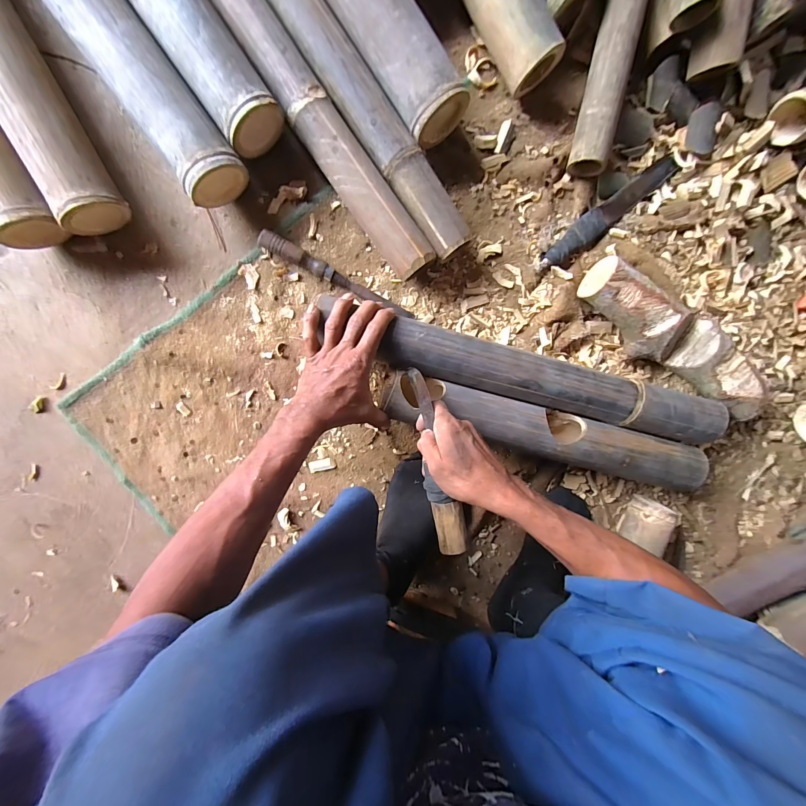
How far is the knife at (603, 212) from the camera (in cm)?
51.4
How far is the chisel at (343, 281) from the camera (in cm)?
49.7
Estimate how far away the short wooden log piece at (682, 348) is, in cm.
51.7
